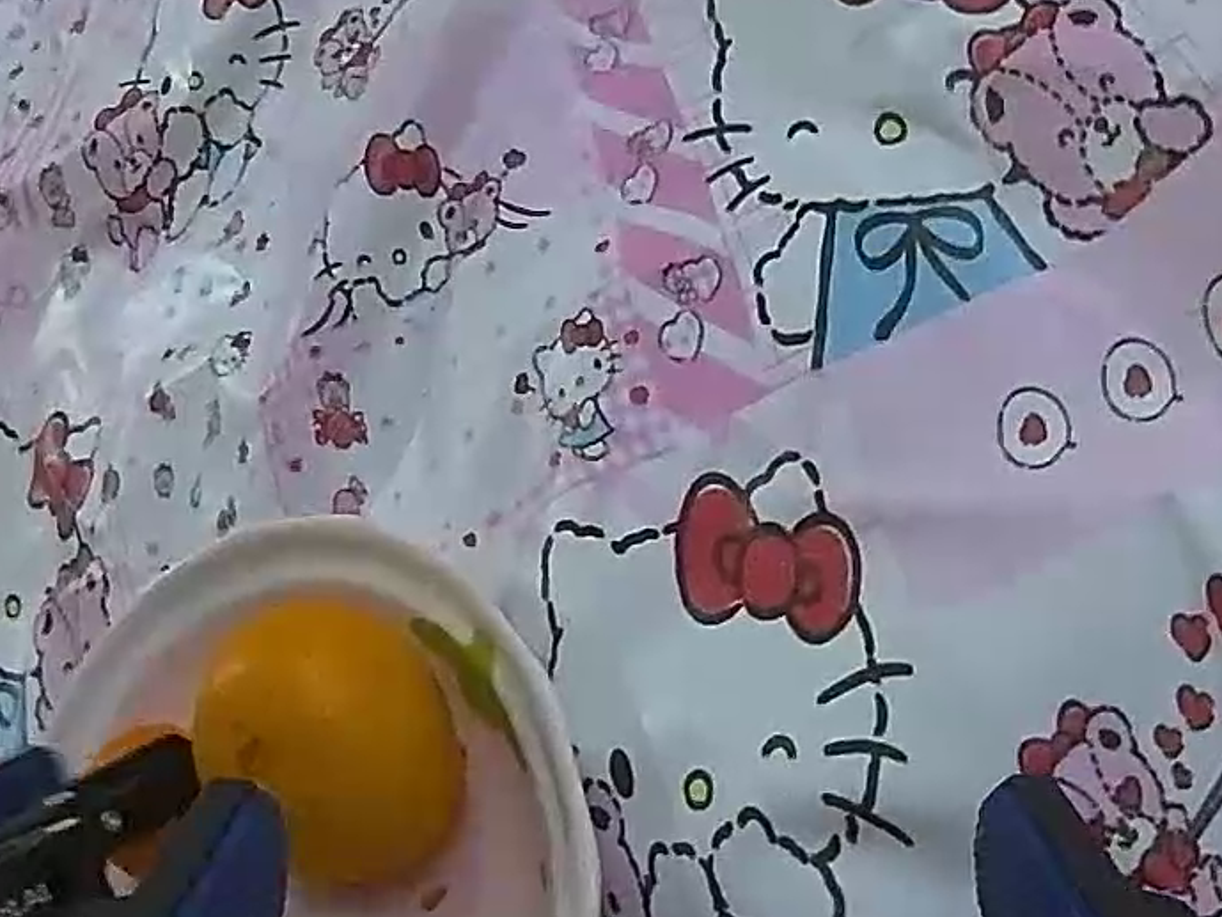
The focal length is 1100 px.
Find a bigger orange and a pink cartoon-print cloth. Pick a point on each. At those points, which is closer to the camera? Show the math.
Bigger orange: at (323, 706), depth ≈ 21.4 cm
Pink cartoon-print cloth: at (1162, 82), depth ≈ 19.1 cm
Depths: 19.1 < 21.4
Answer: pink cartoon-print cloth
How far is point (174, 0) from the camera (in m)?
0.399
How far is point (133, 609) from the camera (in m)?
0.291
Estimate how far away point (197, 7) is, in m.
0.391
